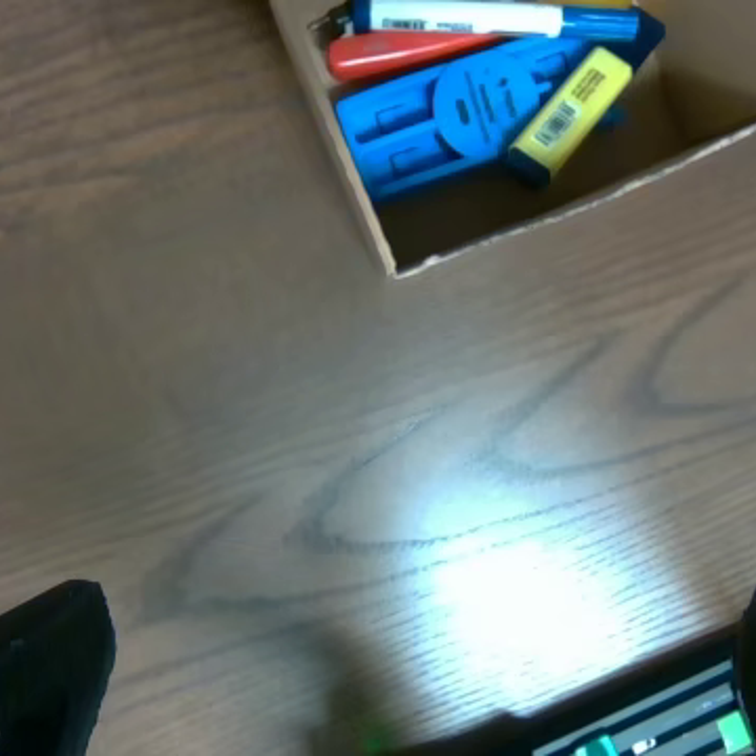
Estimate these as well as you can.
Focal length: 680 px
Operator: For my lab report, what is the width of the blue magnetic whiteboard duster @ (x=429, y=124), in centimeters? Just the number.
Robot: 5
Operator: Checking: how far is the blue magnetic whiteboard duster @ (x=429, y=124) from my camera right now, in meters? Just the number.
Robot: 0.34
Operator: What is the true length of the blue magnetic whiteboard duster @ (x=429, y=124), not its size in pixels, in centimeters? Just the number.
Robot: 12
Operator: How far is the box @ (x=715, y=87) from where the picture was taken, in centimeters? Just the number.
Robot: 34
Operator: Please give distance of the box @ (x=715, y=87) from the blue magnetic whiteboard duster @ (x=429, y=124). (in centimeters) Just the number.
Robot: 14
